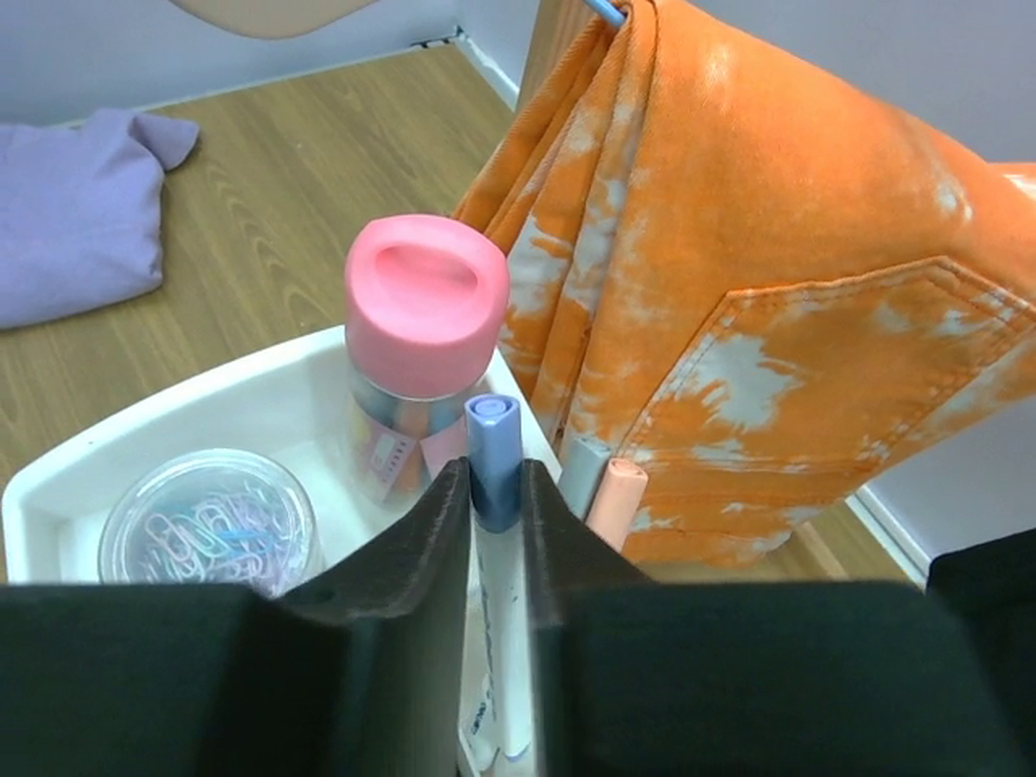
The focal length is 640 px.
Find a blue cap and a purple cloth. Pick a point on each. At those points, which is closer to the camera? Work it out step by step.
Blue cap: at (494, 413), depth: about 13.5 cm
Purple cloth: at (81, 203), depth: about 48.2 cm
Compare the depths: 13.5 < 48.2
Closer to the camera: blue cap
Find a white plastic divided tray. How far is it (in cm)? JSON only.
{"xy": [271, 403], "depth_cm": 22.0}
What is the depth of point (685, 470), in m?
0.331
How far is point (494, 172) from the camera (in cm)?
23.7
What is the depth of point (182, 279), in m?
0.517
